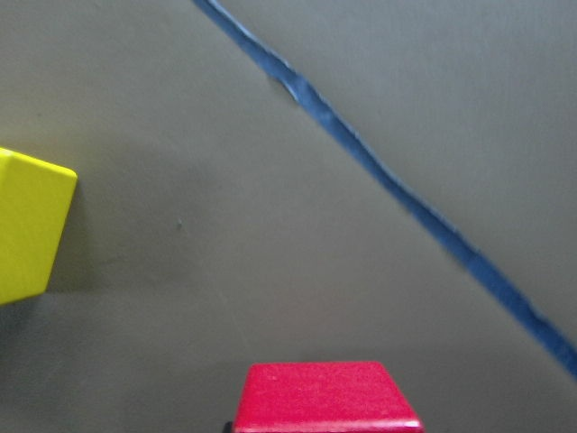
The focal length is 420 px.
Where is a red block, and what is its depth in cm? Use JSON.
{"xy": [291, 397], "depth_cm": 12.4}
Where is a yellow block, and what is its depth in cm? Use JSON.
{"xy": [37, 188], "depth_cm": 13.8}
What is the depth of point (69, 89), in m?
0.169
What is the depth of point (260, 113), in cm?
17.4
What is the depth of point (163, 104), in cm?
17.1
